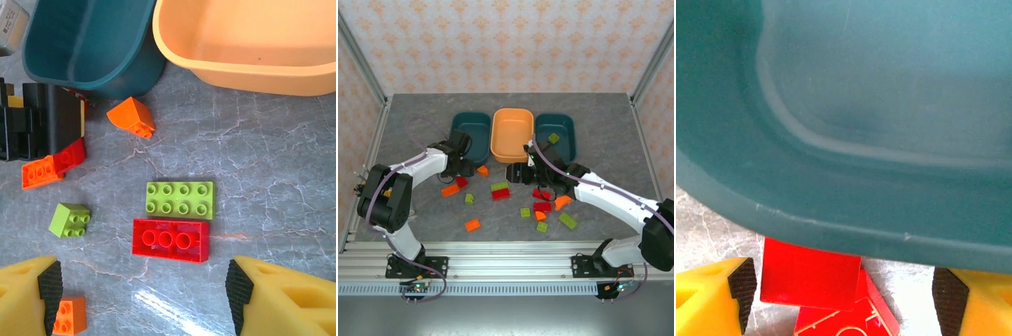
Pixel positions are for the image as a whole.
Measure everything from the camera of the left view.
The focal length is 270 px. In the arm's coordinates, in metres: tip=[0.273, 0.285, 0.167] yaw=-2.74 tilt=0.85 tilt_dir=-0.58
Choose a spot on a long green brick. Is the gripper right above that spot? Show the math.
Long green brick: at (180, 199)
Where the gripper would land: (244, 244)
Error right in the image ≈ -0.049 m
Error up in the image ≈ 0.037 m
Image right, in the arm's axes = (cos(yaw), sin(yaw)) = (cos(-2.74), sin(-2.74)) = (-0.920, -0.391)
Image up, in the arm's axes = (-sin(yaw), cos(yaw)) = (0.391, -0.920)
Move = error right × image right + error up × image up = -0.049 × (-0.920, -0.391) + 0.037 × (0.391, -0.920) = (0.060, -0.015) m
New position = tip + move = (0.273, 0.285) + (0.060, -0.015) = (0.333, 0.270) m
Distance to move = √(0.060² + (-0.015)²) = 0.062 m
Lined up (within 0.02 m)? 0.062 ≥ 0.02, so no
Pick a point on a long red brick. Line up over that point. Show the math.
Long red brick: at (170, 240)
Where the gripper would land: (244, 244)
Error right in the image ≈ -0.056 m
Error up in the image ≈ 0.003 m
Image right, in the arm's axes = (cos(yaw), sin(yaw)) = (cos(-2.74), sin(-2.74)) = (-0.920, -0.391)
Image up, in the arm's axes = (-sin(yaw), cos(yaw)) = (0.391, -0.920)
Move = error right × image right + error up × image up = -0.056 × (-0.920, -0.391) + 0.003 × (0.391, -0.920) = (0.053, 0.019) m
New position = tip + move = (0.273, 0.285) + (0.053, 0.019) = (0.326, 0.304) m
Distance to move = √(0.053² + 0.019²) = 0.056 m
Lined up before moving (within 0.02 m)? 0.056 ≥ 0.02, so no
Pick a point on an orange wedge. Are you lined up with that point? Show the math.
Orange wedge: at (131, 115)
Where the gripper would land: (244, 244)
Error right in the image ≈ -0.084 m
Error up in the image ≈ 0.115 m
Image right, in the arm's axes = (cos(yaw), sin(yaw)) = (cos(-2.74), sin(-2.74)) = (-0.920, -0.391)
Image up, in the arm's axes = (-sin(yaw), cos(yaw)) = (0.391, -0.920)
Move = error right × image right + error up × image up = -0.084 × (-0.920, -0.391) + 0.115 × (0.391, -0.920) = (0.122, -0.073) m
New position = tip + move = (0.273, 0.285) + (0.122, -0.073) = (0.395, 0.212) m
Distance to move = √(0.122² + (-0.073)²) = 0.142 m
Lined up (within 0.02 m)? 0.142 ≥ 0.02, so no
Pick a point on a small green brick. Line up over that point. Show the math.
Small green brick: at (70, 220)
Where the gripper would land: (244, 244)
Error right in the image ≈ -0.162 m
Error up in the image ≈ 0.021 m
Image right, in the arm's axes = (cos(yaw), sin(yaw)) = (cos(-2.74), sin(-2.74)) = (-0.920, -0.391)
Image up, in the arm's axes = (-sin(yaw), cos(yaw)) = (0.391, -0.920)
Move = error right × image right + error up × image up = -0.162 × (-0.920, -0.391) + 0.021 × (0.391, -0.920) = (0.157, 0.044) m
New position = tip + move = (0.273, 0.285) + (0.157, 0.044) = (0.430, 0.329) m
Distance to move = √(0.157² + 0.044²) = 0.163 m
Lined up before moving (within 0.02 m)? 0.163 ≥ 0.02, so no
